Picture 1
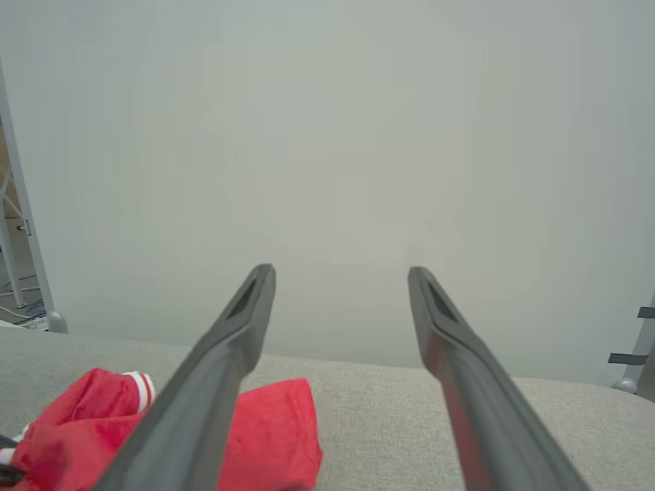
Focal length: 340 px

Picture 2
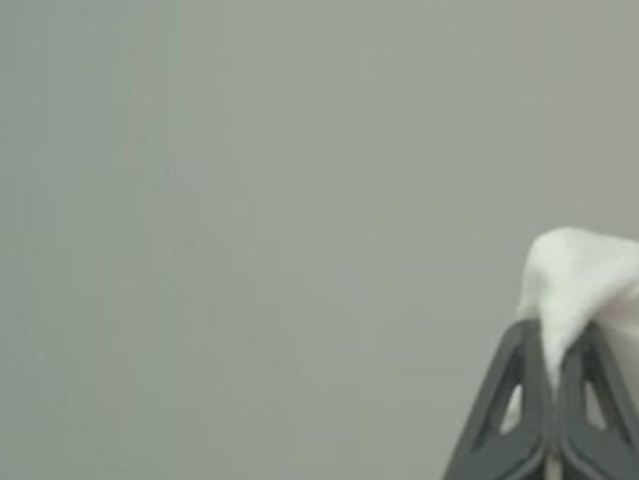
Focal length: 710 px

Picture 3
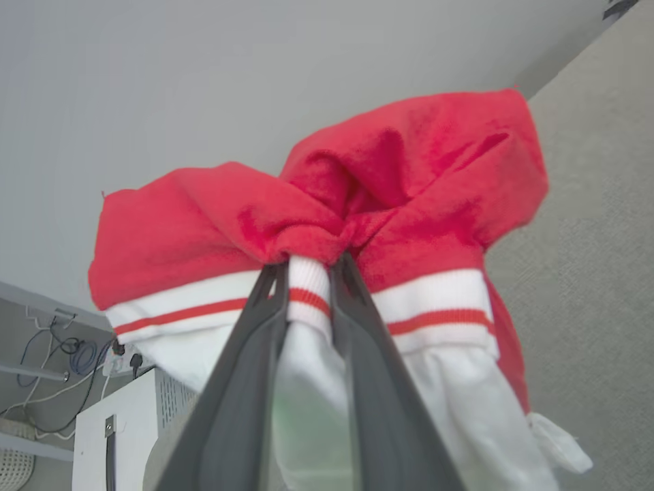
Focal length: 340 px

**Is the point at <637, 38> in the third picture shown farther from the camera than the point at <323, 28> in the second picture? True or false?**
True.

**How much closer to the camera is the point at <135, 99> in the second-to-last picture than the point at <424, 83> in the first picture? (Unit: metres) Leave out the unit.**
0.179

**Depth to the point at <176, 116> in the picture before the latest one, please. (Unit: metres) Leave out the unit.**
0.320

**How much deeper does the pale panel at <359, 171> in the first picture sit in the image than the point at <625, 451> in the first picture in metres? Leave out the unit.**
0.252

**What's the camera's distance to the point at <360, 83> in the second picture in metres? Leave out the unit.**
0.300

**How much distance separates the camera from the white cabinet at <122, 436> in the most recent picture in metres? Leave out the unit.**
0.672

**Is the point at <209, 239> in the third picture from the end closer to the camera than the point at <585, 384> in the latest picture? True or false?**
False.

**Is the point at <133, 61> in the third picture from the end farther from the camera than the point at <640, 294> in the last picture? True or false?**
True.

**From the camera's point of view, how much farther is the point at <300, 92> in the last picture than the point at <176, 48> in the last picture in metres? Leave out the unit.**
0.112

